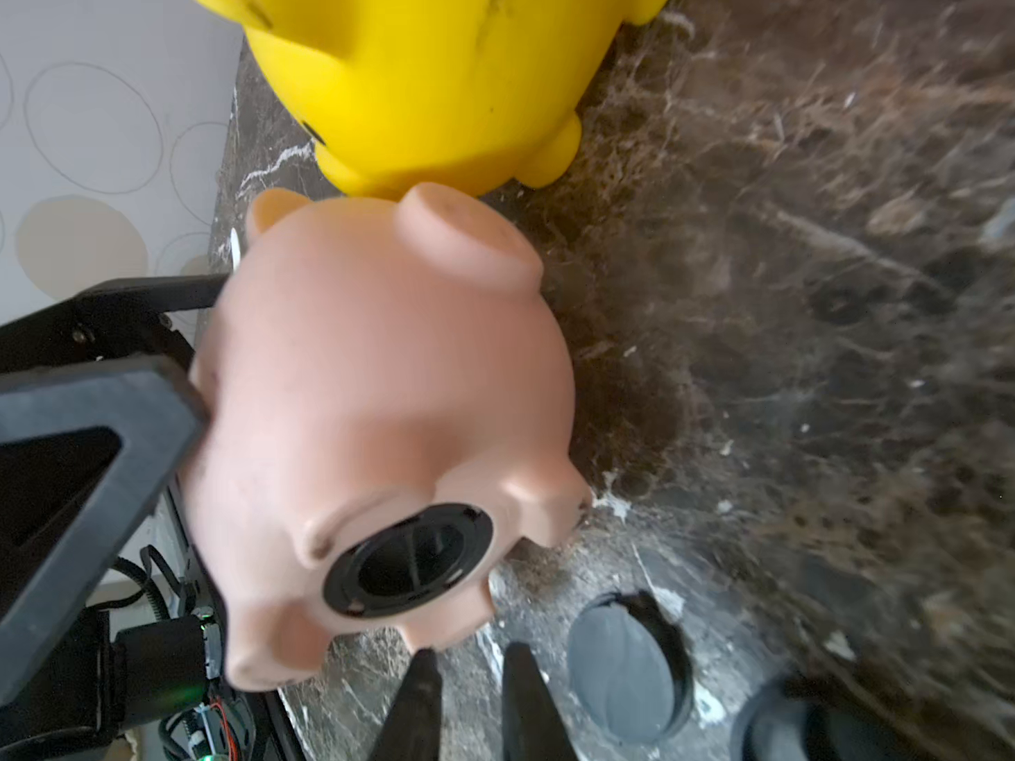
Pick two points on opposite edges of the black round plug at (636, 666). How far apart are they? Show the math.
True span ≈ 3.5 cm
Endpoints: (571, 685), (685, 653)
Apparent span = √((685 - 571)² + (685 - 653)²) = 118 px
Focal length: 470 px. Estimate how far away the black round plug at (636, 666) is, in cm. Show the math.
Depth = focal length · true span / apparent span = 470 · 3.5 / 118 = 13.9 cm
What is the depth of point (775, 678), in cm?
10.8
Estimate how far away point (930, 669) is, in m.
0.090
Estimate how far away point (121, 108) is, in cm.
45.4
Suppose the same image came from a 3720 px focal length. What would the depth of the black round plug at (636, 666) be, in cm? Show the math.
Depth = focal length · true span / apparent span = 3720 · 3.5 / 118 = 110.3 cm
